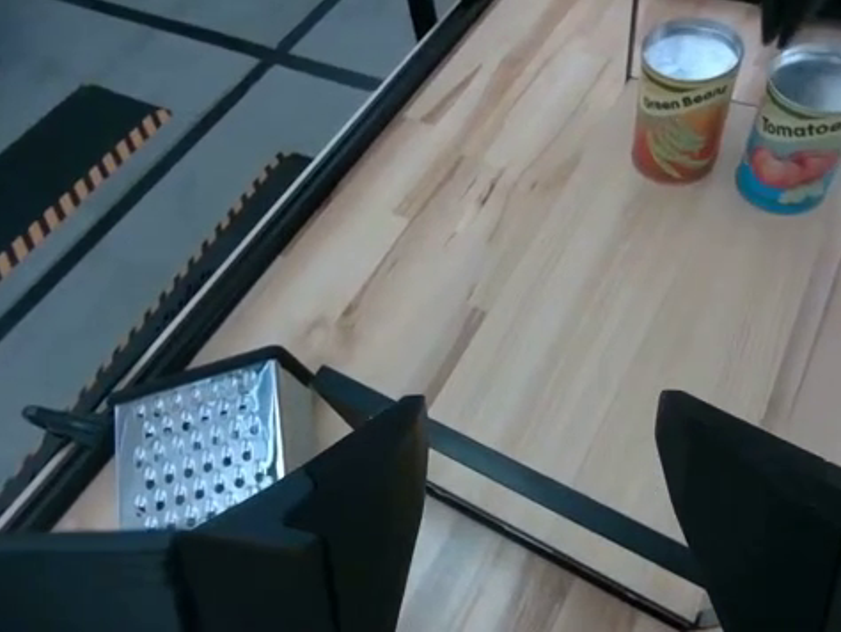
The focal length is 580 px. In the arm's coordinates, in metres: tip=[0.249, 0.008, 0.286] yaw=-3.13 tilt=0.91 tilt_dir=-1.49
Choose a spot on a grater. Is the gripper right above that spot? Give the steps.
Grater: pixel (212, 430)
Where the gripper would land: (549, 597)
Error right in the picture ≈ -0.216 m
Error up in the picture ≈ 0.096 m
Picture right, in the arm's axes = (cos(yaw), sin(yaw)) = (cos(-3.13), sin(-3.13)) = (-1.000, -0.012)
Picture up, in the arm's axes = (-sin(yaw), cos(yaw)) = (0.012, -1.000)
Move = error right × picture right + error up × picture up = -0.216 × (-1.000, -0.012) + 0.096 × (0.012, -1.000) = (0.217, -0.093) m
Target = tip + move = (0.249, 0.008) + (0.217, -0.093) = (0.466, -0.085) m
Length of the move = √(0.217² + (-0.093)²) = 0.236 m
Lined up (within 0.02 m)? 0.236 ≥ 0.02, so no
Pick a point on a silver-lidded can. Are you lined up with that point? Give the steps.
Silver-lidded can: pixel (824, 87)
Where the gripper would land: (549, 597)
Error right in the picture ≈ 0.192 m
Error up in the picture ≈ 0.274 m
Picture right, in the arm's axes = (cos(yaw), sin(yaw)) = (cos(-3.13), sin(-3.13)) = (-1.000, -0.012)
Picture up, in the arm's axes = (-sin(yaw), cos(yaw)) = (0.012, -1.000)
Move = error right × picture right + error up × picture up = 0.192 × (-1.000, -0.012) + 0.274 × (0.012, -1.000) = (-0.189, -0.276) m
Target = tip + move = (0.249, 0.008) + (-0.189, -0.276) = (0.060, -0.268) m
Length of the move = √((-0.189)² + (-0.276)²) = 0.335 m
Lined up (within 0.02 m)? 0.335 ≥ 0.02, so no
